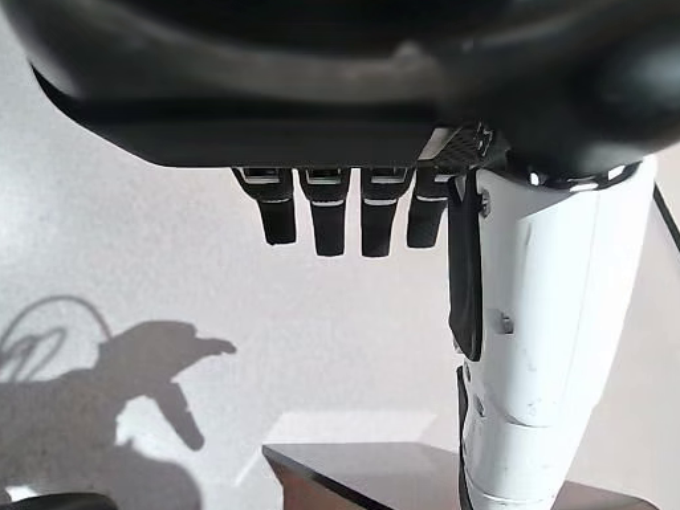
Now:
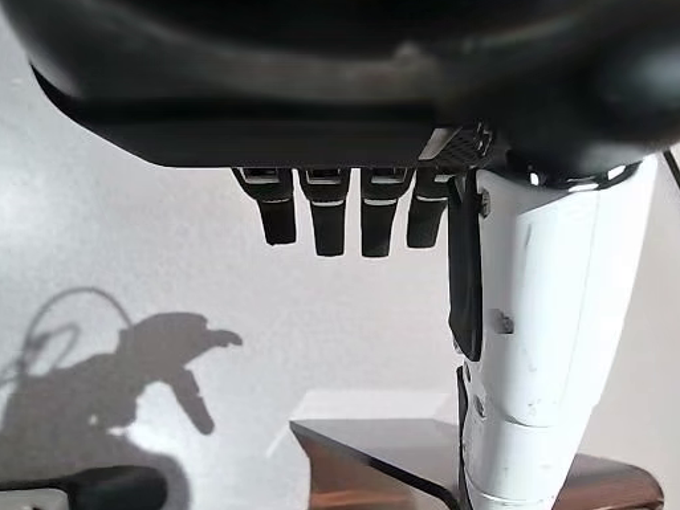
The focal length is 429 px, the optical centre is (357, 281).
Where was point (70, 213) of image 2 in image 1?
[26, 214]
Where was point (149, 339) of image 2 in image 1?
[107, 353]
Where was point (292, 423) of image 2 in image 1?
[265, 447]
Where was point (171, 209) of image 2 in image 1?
[140, 213]
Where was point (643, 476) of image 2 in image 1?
[648, 509]
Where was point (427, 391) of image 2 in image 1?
[412, 412]
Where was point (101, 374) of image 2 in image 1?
[50, 391]
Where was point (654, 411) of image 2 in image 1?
[644, 435]
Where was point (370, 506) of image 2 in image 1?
out of view
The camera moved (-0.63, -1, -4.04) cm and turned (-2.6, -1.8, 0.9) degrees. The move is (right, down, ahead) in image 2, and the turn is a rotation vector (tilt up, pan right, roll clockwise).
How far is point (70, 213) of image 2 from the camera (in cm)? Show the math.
Same point in image 1: (26, 214)
Lens distortion: small
Corrected for the turn = (26, 214) rotated by (2.6, 1.8, -0.9) degrees = (43, 201)
Shift in x = 43 - 70 = -27 px
Pixels from centre = 43 - 357 = -314 px
Depth = (focal length · move right - pixels from centre · move ahead) / shift = (429 · (-0.63) - (-314) · (-4.04)) / (-27) = (-270.27 - 1268.56) / (-27) = -1538.83 / (-27) = 57.0 cm
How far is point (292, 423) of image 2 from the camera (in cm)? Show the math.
Same point in image 1: (265, 447)
Lens distortion: small
Corrected for the turn = (265, 447) rotated by (2.6, 1.8, -0.9) degrees = (283, 425)
Shift in x = 283 - 292 = -9 px, too small to triangulate
Depth by eye ≈ 63.2 cm
